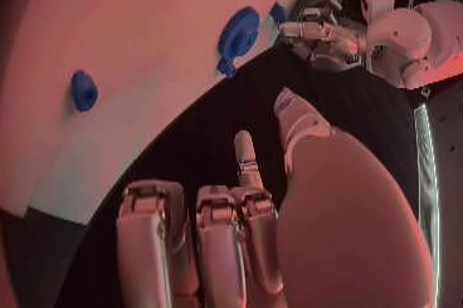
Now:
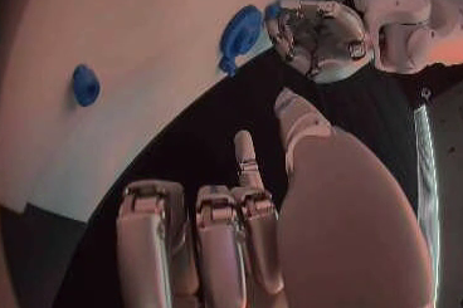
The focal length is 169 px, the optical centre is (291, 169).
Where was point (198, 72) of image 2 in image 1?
[196, 74]
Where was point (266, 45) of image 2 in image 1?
[265, 46]
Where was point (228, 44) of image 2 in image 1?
[226, 46]
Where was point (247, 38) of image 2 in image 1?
[245, 40]
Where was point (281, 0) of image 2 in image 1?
[278, 1]
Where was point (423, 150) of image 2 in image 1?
[423, 147]
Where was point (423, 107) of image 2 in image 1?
[423, 106]
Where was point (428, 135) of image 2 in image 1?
[428, 132]
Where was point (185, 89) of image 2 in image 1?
[184, 92]
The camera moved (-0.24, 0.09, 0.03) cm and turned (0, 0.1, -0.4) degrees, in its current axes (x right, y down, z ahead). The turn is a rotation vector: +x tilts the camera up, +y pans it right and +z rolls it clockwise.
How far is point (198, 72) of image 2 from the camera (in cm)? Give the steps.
Same point in image 1: (196, 74)
Lens distortion: too large to triangulate
Depth: about 17.1 cm
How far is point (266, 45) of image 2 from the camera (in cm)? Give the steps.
Same point in image 1: (265, 46)
Lens distortion: too large to triangulate
Depth: about 30.3 cm
